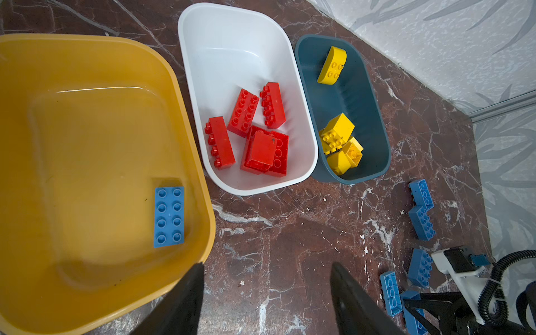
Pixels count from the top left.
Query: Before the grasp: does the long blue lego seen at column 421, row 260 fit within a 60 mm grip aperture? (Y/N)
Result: Y
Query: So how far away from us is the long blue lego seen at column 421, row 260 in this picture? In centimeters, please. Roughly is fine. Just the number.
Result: 39
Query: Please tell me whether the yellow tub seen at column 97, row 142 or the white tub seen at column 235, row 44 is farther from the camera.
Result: white tub
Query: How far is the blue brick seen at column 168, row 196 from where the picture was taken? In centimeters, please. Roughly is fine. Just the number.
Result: 23
